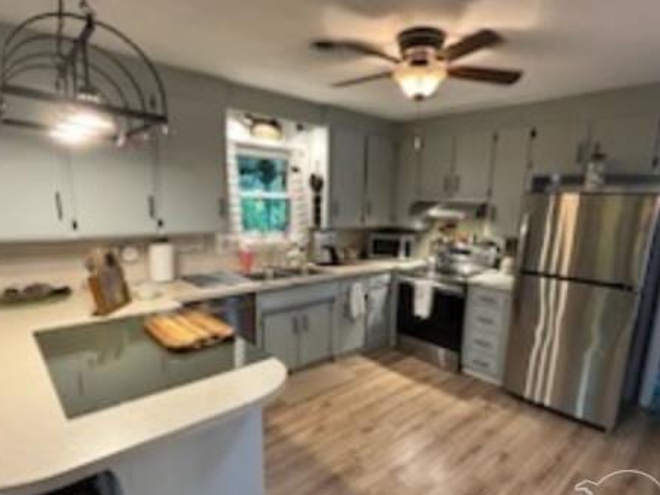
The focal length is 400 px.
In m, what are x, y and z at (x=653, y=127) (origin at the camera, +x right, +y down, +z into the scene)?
(2.21, -0.81, 2.68)

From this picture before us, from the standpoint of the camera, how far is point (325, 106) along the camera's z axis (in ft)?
12.4

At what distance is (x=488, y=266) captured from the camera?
3760 millimetres

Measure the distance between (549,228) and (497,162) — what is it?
93 centimetres

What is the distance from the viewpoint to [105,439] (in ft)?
3.49

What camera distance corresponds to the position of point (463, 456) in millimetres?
2360

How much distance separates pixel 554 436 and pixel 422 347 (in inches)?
56.0

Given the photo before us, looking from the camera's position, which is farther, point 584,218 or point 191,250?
point 191,250

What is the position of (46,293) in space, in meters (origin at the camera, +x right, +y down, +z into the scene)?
(-1.69, 0.29, 2.53)

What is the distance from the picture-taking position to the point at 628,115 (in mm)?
2789

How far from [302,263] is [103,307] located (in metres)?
1.80

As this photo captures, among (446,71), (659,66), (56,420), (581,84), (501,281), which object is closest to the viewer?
(56,420)

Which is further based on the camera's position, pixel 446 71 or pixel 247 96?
pixel 247 96

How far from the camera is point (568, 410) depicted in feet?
9.09

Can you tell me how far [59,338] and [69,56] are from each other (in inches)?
45.8

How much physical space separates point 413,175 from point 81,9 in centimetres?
301

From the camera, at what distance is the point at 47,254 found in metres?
2.70

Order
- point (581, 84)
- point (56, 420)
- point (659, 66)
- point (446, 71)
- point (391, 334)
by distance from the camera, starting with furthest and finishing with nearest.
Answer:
point (391, 334) → point (581, 84) → point (659, 66) → point (446, 71) → point (56, 420)

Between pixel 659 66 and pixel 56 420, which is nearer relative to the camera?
pixel 56 420

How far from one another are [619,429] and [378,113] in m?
3.38

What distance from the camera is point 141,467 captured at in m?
1.35

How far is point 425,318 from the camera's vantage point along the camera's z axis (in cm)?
373

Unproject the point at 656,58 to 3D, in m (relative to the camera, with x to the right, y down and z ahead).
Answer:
(1.84, -1.06, 2.24)
